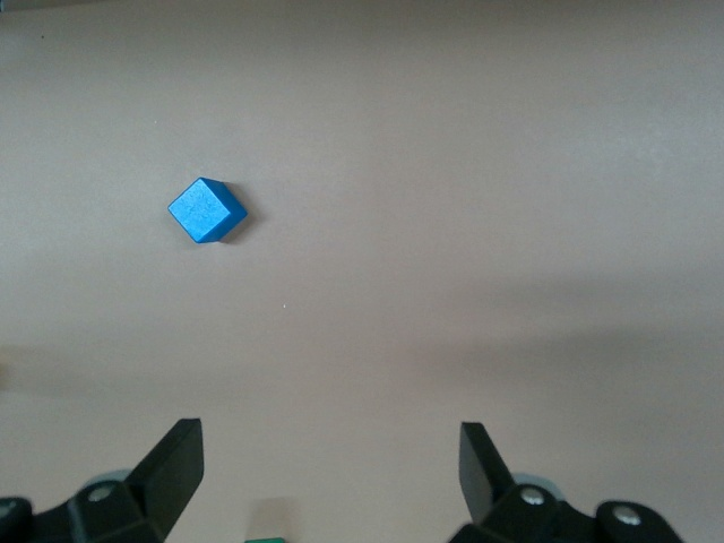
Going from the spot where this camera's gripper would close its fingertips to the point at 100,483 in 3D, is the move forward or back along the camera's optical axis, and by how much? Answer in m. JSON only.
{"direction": "back", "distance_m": 0.054}

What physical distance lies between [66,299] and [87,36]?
0.968 feet

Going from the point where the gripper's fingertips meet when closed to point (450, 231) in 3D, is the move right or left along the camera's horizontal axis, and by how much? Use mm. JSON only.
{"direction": "right", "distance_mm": 103}

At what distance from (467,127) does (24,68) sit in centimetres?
49.1

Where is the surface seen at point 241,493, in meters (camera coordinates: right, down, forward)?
(-0.150, 0.268, 0.528)

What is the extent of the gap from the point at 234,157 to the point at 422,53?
0.747 ft

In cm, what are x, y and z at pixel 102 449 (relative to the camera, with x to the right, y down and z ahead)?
(-32.2, 21.6, 53.2)

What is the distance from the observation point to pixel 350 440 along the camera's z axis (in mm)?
510

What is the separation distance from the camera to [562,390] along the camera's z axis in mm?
486

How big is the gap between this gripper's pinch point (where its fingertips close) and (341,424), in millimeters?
364

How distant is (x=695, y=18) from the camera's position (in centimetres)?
43.2

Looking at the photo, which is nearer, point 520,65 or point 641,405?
point 520,65

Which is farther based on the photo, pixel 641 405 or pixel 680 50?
pixel 641 405

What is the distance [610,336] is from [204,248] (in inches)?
18.10

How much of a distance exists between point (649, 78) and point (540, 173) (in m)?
0.142

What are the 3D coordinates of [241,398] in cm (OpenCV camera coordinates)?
(-14.5, 14.7, 51.2)

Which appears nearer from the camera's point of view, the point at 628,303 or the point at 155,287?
the point at 628,303

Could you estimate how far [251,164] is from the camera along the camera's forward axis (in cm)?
47.7

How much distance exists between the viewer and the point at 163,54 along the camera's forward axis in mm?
469

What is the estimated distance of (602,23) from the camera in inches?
17.22

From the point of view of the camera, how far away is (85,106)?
481 mm

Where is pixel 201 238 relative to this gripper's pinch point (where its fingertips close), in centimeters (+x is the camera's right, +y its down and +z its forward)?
(-15.3, -9.5, 27.6)

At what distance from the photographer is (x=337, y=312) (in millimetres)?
491

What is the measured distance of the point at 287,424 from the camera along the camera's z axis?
512 millimetres

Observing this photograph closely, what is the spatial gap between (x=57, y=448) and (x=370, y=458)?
0.387m
